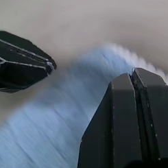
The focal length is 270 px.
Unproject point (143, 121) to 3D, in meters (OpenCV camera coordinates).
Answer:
(0.015, 0.009, 0.069)

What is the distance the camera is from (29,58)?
0.144 meters

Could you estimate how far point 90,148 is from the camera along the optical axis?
64 millimetres

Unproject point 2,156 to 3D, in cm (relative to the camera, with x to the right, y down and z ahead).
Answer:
(-4.6, 4.1, 16.0)

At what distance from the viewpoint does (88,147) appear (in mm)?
65

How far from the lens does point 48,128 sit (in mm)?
154

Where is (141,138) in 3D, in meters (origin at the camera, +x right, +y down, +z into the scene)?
(0.014, 0.013, 0.066)

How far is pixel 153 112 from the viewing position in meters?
0.068

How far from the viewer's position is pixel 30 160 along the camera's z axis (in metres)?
0.149

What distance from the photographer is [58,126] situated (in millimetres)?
152

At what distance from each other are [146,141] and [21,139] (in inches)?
4.27

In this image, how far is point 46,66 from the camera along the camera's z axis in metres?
0.144

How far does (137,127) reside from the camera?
65 millimetres
